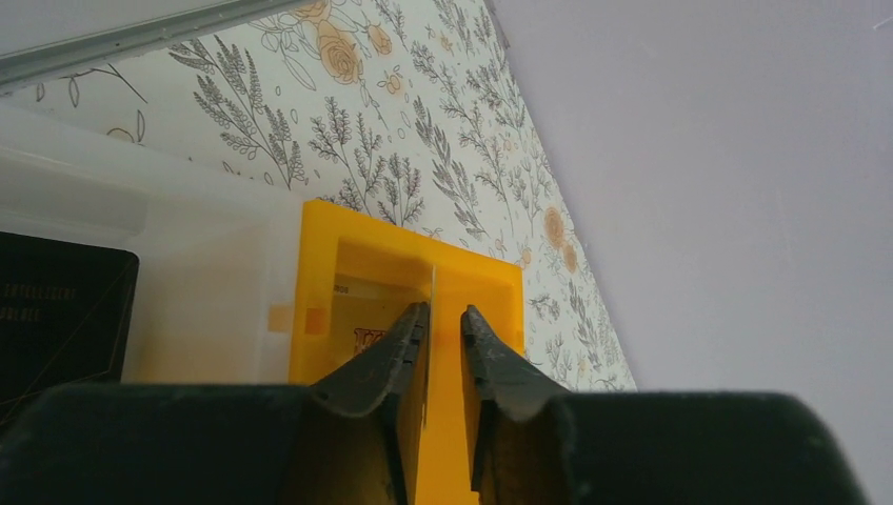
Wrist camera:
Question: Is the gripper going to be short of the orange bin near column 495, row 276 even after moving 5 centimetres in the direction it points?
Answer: No.

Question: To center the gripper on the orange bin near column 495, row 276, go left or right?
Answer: Right, no doubt.

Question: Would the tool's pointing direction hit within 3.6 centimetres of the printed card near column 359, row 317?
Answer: No.

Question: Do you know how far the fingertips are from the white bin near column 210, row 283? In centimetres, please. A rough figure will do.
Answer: Around 7 centimetres to the white bin near column 210, row 283.

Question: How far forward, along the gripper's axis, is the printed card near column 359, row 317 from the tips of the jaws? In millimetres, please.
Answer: Approximately 19 millimetres.

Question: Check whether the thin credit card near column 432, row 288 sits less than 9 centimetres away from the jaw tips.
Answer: Yes.

